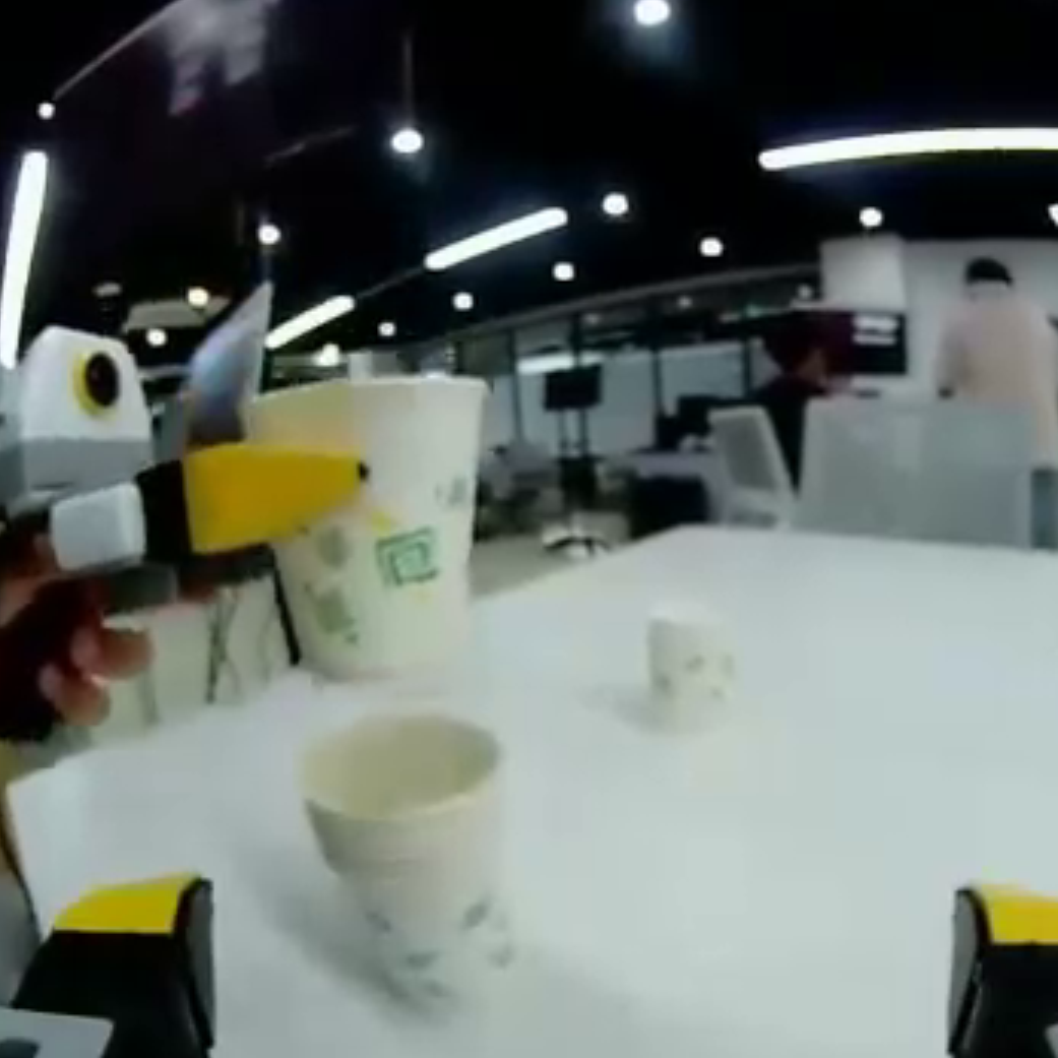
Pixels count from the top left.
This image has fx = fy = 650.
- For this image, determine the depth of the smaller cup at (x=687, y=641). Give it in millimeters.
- It's 423 mm away.
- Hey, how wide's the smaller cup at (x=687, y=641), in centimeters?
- It measures about 5.9 cm.
